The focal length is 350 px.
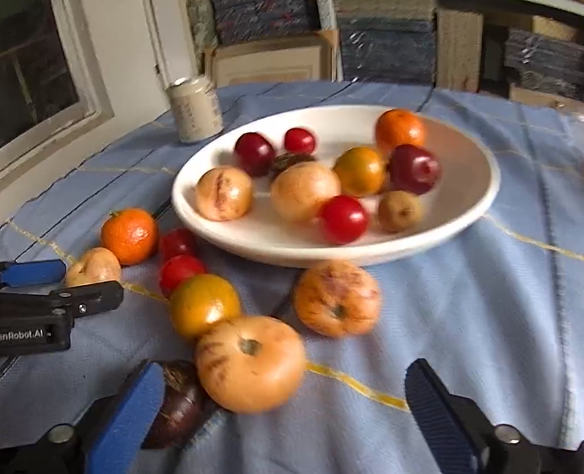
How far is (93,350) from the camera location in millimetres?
184

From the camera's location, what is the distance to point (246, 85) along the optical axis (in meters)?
0.74

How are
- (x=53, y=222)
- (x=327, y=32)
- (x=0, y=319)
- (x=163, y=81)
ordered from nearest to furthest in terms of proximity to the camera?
(x=0, y=319), (x=53, y=222), (x=327, y=32), (x=163, y=81)

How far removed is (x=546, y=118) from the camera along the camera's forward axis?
439mm

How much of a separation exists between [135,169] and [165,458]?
0.39 m

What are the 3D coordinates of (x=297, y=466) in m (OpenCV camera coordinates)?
(0.003, 0.095, 0.119)

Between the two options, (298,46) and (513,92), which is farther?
(298,46)

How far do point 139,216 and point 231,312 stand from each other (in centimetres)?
12.5

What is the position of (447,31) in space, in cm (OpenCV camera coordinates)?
(58.4, -79.0, 102.8)

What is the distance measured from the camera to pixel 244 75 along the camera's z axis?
1432 millimetres

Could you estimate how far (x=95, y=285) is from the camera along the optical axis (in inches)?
7.33

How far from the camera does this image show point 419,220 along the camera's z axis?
0.753 ft

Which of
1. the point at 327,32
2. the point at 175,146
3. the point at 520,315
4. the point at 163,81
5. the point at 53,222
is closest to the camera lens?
the point at 520,315

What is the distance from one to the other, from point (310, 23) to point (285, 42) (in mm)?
158

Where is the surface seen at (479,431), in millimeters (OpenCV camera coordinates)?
(48, 47, 67)

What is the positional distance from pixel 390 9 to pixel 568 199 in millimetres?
1196

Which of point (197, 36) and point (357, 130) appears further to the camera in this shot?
point (197, 36)

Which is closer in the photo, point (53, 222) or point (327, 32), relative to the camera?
point (53, 222)

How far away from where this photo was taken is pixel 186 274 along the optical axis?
0.637ft

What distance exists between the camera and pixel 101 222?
0.32 metres

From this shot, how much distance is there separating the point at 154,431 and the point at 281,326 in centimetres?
7.5

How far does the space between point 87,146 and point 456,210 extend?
138.6 cm

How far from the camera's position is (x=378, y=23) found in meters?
1.14
